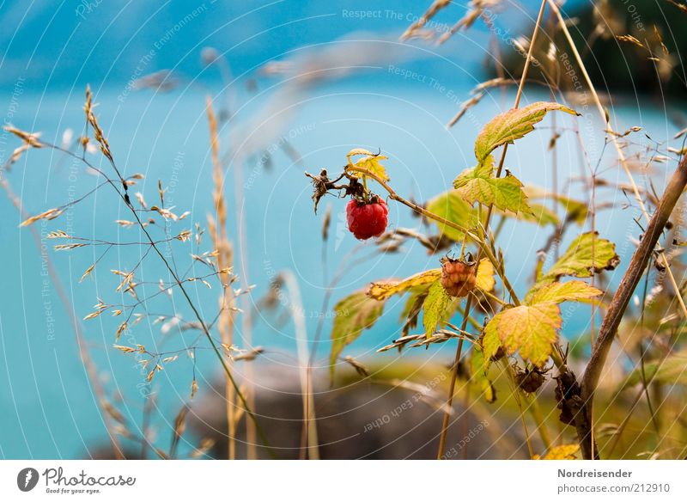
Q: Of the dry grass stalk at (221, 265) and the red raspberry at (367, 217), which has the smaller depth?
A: the red raspberry
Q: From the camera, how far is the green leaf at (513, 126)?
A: roughly 370 millimeters
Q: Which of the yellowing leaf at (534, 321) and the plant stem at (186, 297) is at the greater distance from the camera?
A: the plant stem
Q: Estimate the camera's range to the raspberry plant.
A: roughly 369 millimeters
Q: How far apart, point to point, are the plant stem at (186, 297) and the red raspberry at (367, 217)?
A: roughly 107 millimeters
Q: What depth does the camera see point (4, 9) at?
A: roughly 481 millimeters
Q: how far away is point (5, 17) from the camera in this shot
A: roughly 482 millimeters
